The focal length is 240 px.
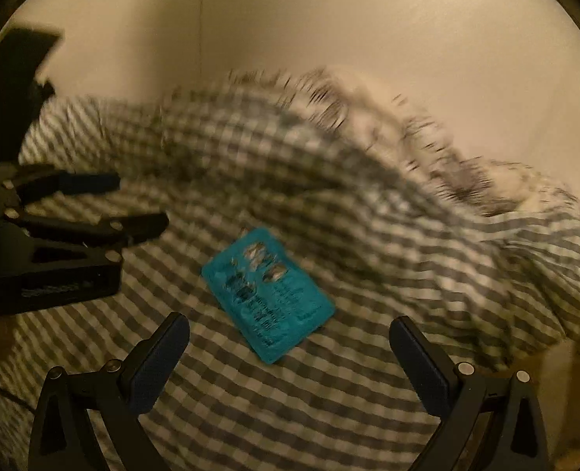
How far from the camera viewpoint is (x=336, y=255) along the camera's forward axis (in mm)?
183

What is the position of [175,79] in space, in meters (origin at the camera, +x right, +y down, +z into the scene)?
(-0.134, -0.186, 0.217)

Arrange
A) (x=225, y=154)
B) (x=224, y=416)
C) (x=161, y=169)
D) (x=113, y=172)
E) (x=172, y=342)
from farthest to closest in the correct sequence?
(x=161, y=169) > (x=225, y=154) > (x=113, y=172) > (x=224, y=416) > (x=172, y=342)

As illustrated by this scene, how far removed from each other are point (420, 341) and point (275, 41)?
0.239 metres

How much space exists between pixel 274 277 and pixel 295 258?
0.023 metres

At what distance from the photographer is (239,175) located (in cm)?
20.5

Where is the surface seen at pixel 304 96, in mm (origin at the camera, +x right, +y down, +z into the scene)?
(12, -110, 169)

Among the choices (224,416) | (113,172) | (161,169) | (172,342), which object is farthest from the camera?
(161,169)

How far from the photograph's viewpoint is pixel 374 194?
0.598 ft

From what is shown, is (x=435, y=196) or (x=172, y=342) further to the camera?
(x=435, y=196)

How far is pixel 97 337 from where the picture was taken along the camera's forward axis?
0.123 m

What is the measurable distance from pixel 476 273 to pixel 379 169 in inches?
4.40

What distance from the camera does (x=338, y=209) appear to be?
181mm

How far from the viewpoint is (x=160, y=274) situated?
0.162 metres

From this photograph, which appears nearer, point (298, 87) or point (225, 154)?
point (298, 87)

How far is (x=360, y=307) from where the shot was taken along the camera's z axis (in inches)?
6.45

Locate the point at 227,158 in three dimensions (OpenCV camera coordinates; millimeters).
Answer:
(-53, -67, 197)

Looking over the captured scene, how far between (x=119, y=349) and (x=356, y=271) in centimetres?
18.6

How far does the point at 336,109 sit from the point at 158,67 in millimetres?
227

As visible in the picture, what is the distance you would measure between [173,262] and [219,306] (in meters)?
0.052

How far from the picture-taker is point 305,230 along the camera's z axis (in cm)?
18.8

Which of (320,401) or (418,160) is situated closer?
(320,401)

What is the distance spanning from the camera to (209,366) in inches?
5.04
